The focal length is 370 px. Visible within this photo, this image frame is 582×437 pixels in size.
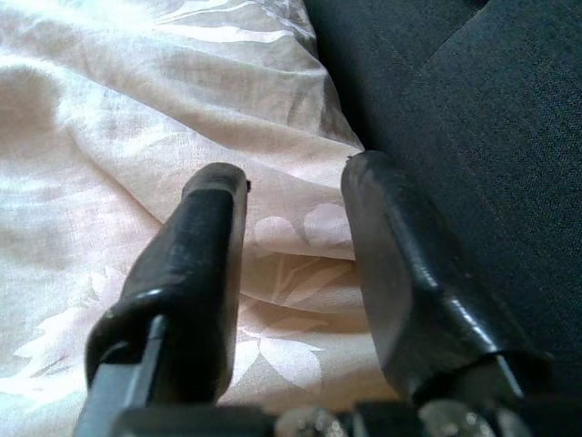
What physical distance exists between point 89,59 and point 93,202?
3.83 inches

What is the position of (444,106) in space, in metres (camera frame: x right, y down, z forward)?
(0.105, -0.073, 0.248)

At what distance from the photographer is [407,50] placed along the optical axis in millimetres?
272

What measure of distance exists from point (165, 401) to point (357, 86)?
325 millimetres

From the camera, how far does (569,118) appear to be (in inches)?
6.72

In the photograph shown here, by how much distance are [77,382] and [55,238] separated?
0.06m

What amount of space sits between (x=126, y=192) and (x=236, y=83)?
0.319 ft

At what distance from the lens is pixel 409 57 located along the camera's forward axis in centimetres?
27.1

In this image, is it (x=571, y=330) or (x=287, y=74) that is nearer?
(x=571, y=330)

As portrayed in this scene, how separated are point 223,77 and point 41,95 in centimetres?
9.7

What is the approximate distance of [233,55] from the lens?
0.764ft

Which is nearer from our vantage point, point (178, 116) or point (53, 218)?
point (53, 218)

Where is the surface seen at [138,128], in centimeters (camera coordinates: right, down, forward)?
(-7.5, -4.2, 18.1)

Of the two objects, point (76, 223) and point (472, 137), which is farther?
point (472, 137)

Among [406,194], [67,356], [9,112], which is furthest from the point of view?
[9,112]

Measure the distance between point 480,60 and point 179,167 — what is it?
18.3cm

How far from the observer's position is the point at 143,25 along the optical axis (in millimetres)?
241

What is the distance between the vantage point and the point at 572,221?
0.17m

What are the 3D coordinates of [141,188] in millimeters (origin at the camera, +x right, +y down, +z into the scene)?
(-68, -12, 167)

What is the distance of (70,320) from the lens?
0.14m

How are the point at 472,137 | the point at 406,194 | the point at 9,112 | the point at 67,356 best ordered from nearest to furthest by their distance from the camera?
the point at 406,194
the point at 67,356
the point at 9,112
the point at 472,137

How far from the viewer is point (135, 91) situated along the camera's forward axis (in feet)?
0.65

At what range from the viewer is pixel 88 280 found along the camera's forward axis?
0.15 m
